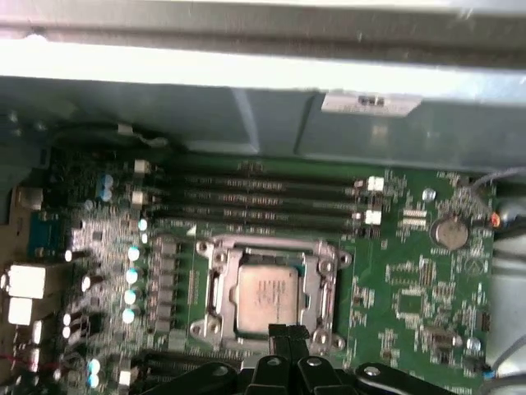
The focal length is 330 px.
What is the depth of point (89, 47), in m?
0.072
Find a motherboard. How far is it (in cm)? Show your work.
Pixel: (192, 251)
Endpoints: (72, 272), (488, 281)
Size in pixels = √((488 - 72)² + (281 - 272)²) = 416 px
Physical size ≈ 28.1 cm
Depth = focal length · physical size / size in pixels = 330 · 28.1 / 416 = 22.3 cm
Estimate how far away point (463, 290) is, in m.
0.211
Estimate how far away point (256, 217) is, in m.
0.217
